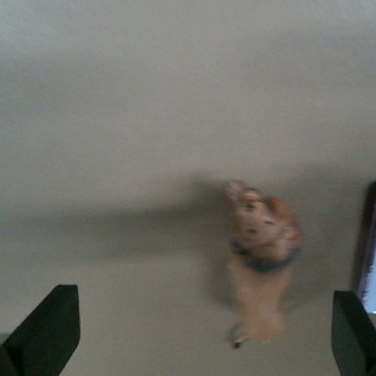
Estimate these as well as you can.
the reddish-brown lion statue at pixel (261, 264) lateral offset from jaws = Right 2.3 cm.
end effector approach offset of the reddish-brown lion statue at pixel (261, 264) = 2.9 cm.
